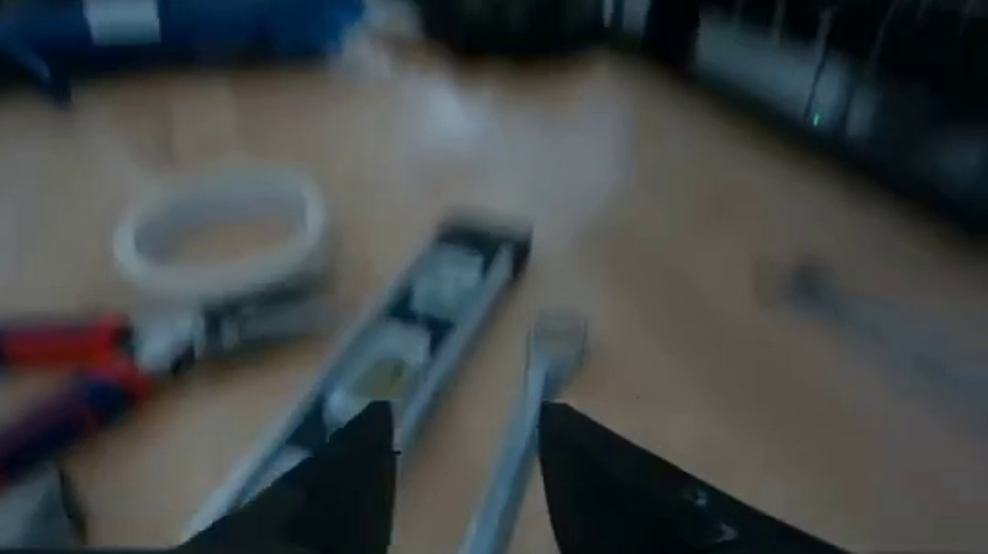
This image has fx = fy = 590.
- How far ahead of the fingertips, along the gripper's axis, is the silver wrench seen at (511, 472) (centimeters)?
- 6.5 cm in the pointing direction.
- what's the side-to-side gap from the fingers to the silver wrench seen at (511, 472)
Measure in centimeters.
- Approximately 2.3 cm right.
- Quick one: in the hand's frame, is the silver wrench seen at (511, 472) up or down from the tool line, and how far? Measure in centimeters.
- Move 5.6 cm down.
